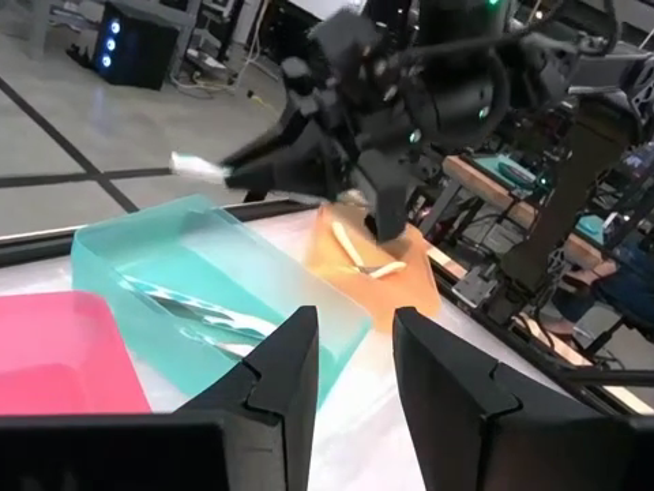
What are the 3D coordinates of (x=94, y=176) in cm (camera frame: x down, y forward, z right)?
(-33.5, 211.5, -113.3)

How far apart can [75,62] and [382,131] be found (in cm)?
361.2

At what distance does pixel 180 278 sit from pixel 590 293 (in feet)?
7.033

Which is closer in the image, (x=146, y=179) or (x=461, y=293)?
(x=461, y=293)

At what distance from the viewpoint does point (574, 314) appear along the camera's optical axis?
2.310m

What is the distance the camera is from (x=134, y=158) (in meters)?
2.423

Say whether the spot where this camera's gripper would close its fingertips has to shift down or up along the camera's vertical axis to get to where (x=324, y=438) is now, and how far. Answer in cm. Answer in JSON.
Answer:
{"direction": "down", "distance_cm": 15.8}

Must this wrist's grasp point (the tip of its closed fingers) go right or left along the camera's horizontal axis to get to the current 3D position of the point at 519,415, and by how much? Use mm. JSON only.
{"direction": "right", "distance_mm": 18}

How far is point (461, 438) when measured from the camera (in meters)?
0.068

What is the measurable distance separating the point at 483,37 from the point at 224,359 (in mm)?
295

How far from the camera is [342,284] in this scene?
578 mm

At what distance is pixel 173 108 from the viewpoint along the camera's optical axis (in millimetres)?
3281

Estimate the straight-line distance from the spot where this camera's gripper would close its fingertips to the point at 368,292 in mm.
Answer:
474

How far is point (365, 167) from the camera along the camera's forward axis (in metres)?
0.268

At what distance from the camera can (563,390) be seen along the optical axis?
2.285 ft

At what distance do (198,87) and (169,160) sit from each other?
1.619 m

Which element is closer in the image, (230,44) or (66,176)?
(66,176)

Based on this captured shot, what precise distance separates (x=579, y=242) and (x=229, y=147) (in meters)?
2.292

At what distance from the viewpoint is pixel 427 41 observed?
0.964 ft

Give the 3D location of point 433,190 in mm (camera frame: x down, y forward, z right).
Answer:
(-340, 2745, 656)

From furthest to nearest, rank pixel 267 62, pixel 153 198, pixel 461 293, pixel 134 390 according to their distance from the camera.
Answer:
pixel 267 62, pixel 153 198, pixel 461 293, pixel 134 390

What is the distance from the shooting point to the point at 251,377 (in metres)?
0.068

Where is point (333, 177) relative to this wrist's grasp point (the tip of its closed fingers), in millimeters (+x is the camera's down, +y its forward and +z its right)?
(-67, 202, -3)

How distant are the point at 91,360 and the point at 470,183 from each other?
1883 mm

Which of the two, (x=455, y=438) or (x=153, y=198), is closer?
(x=455, y=438)

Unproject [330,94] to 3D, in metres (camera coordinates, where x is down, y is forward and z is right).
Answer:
(-0.102, 0.299, 0.002)

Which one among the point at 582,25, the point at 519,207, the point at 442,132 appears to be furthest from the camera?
the point at 582,25
